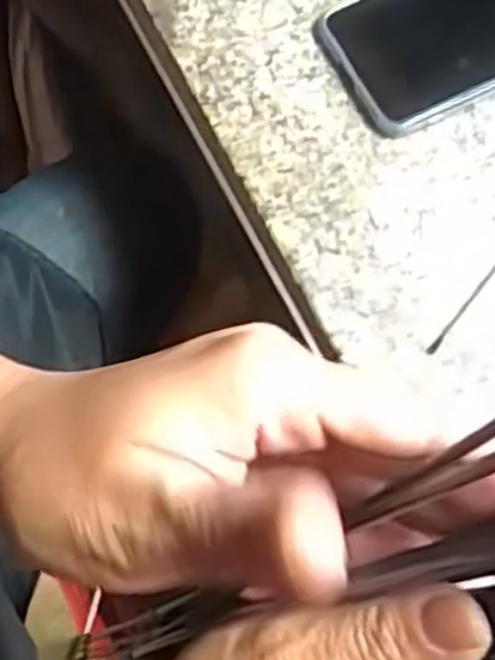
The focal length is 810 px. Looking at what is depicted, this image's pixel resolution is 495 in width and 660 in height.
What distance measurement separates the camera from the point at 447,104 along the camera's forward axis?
38.5cm

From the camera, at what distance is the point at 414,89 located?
1.262 ft

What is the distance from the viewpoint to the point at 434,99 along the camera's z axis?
1.260ft

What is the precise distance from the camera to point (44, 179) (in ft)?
1.763

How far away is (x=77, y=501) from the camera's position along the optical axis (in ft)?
0.578

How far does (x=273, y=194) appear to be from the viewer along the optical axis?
1.219 feet

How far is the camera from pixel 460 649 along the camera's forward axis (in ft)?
0.675

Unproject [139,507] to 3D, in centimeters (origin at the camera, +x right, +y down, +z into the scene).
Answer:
(-2.3, 3.6, 17.0)

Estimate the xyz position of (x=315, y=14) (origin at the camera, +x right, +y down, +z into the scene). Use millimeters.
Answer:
(34, -163, 407)

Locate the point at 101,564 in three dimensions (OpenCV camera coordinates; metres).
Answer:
(-0.032, 0.049, 0.177)

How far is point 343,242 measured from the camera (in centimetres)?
37.0

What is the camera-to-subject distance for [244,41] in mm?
395
